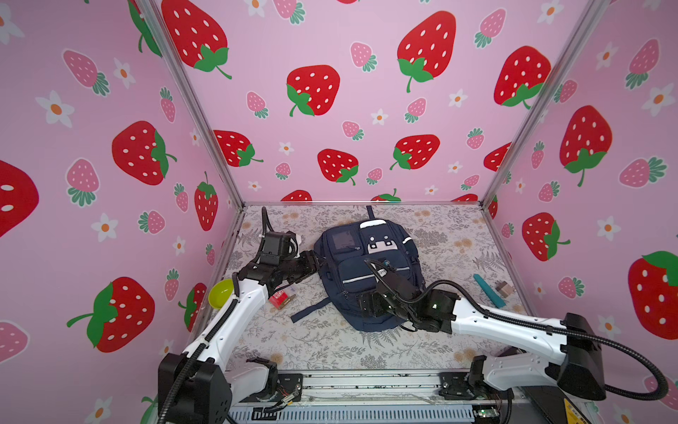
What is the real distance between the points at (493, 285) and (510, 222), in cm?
30.6
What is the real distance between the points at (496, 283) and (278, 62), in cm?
108.1
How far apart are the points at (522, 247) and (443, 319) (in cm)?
68.6
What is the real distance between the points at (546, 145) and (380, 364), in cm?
93.0
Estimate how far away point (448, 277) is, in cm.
98.7
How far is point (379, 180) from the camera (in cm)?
118.7
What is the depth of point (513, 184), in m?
1.083
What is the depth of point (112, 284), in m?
0.601
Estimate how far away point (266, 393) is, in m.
0.689
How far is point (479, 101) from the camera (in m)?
0.921
